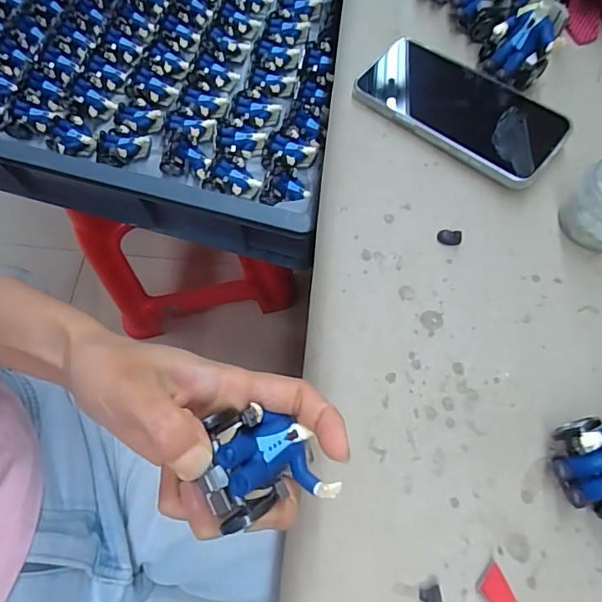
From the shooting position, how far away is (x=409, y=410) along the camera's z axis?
300 millimetres

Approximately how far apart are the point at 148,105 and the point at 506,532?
1.918 feet

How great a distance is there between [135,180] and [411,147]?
11.16 inches

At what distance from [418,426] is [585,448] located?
8.6 centimetres

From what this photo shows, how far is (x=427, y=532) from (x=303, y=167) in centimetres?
41.5

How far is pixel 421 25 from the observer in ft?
1.40

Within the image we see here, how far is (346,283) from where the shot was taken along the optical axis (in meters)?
0.32

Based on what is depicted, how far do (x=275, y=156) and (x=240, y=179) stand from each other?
0.181 feet

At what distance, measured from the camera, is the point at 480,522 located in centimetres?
28.0

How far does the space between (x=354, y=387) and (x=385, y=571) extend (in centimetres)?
9.9

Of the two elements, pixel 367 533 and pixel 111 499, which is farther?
pixel 111 499

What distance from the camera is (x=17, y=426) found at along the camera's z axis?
0.35 meters

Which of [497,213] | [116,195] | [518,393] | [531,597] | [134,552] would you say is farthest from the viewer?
[116,195]

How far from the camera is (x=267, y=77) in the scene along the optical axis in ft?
2.00

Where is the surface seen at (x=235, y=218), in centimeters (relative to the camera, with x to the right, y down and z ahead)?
(-6.8, -8.6, 48.4)

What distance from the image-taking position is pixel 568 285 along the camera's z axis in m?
0.33

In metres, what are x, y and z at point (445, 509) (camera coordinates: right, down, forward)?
(0.082, 0.117, 0.283)

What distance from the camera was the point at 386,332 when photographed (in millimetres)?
314

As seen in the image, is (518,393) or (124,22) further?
(124,22)

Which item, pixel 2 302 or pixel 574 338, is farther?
pixel 574 338

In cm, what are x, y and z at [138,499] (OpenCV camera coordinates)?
(-13.0, 15.7, 38.9)

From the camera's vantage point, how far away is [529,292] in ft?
1.07

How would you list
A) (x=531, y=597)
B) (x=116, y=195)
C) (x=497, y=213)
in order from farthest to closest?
(x=116, y=195)
(x=497, y=213)
(x=531, y=597)
